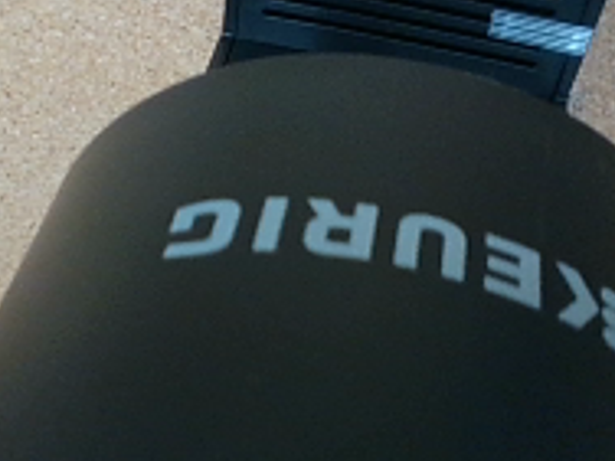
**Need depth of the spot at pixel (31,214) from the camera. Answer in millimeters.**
457 mm

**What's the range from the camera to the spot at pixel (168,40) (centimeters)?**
38.3 cm

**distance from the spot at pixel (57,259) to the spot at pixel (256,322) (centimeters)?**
3.8 cm

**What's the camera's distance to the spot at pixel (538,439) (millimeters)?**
102 mm

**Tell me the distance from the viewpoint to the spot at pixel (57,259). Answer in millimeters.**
133 mm

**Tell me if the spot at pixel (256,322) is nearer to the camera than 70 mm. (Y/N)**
N

